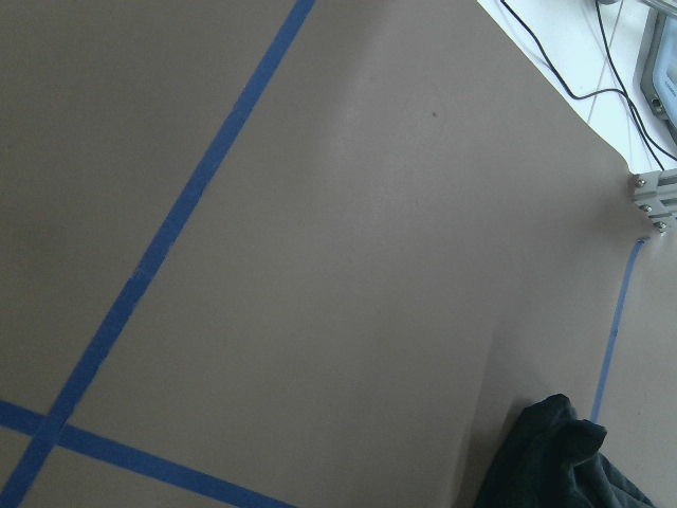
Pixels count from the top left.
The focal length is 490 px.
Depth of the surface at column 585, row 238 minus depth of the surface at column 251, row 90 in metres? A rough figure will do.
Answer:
0.17
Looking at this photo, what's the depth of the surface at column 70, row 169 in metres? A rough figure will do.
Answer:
0.24
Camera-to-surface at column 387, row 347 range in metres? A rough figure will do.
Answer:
0.33
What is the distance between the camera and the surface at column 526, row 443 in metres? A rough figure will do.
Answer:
0.37
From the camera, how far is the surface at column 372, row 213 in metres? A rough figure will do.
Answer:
0.33
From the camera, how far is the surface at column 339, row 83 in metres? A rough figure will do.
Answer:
0.32
